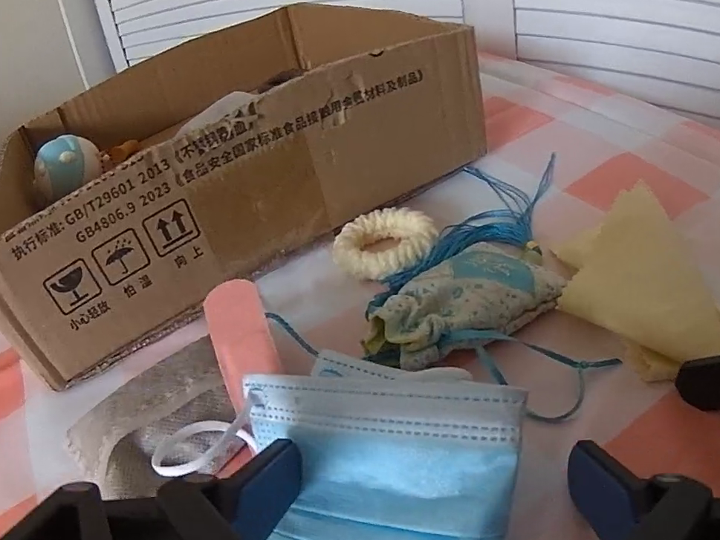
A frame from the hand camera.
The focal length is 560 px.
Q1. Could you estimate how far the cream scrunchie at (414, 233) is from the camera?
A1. around 24.3 cm

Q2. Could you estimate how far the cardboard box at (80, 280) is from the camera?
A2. around 18.9 cm

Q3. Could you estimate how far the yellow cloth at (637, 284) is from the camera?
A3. around 18.4 cm

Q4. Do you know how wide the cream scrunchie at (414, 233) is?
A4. around 4.5 cm

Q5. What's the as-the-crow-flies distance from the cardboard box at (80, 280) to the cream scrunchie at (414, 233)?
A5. around 14.5 cm

